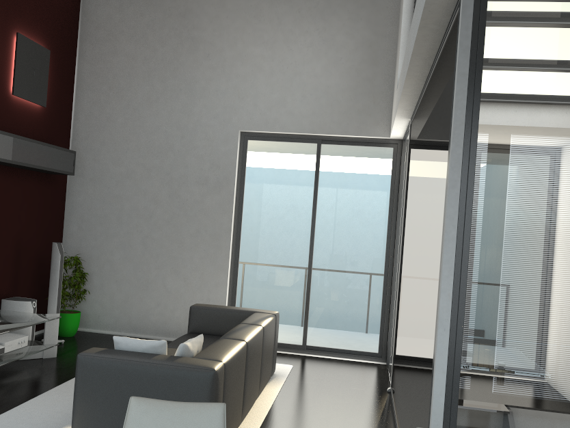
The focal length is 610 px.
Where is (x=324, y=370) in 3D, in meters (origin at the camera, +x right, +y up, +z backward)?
(0.43, -1.72, -6.65)

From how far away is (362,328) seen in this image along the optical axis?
7.42 m

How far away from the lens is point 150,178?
303 inches

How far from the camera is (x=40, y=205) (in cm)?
724

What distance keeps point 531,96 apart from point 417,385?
5.71ft

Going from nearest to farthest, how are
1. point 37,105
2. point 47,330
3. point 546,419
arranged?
point 546,419
point 47,330
point 37,105

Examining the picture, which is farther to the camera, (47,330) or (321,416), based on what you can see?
(47,330)

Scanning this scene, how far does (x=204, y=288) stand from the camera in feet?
24.8

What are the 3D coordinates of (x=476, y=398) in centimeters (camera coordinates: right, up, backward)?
(85, -83, -273)

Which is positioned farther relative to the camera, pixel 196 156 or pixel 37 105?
pixel 196 156

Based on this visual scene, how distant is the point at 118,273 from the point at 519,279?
5940 mm

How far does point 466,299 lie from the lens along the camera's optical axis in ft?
9.02

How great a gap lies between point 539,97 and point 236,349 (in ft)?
8.52

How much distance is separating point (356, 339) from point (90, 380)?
4280 millimetres

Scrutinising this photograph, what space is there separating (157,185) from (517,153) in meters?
5.61

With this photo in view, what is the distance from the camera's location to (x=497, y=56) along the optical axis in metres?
2.76

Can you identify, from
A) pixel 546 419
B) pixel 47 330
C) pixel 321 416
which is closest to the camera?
pixel 546 419

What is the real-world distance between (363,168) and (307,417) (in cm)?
344

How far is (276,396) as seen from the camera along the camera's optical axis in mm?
5473

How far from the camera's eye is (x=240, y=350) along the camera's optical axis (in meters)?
4.35

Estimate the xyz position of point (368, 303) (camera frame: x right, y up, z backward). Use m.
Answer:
(1.01, -1.10, -7.42)

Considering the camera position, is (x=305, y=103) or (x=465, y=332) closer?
(x=465, y=332)

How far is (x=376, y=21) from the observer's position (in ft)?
24.2
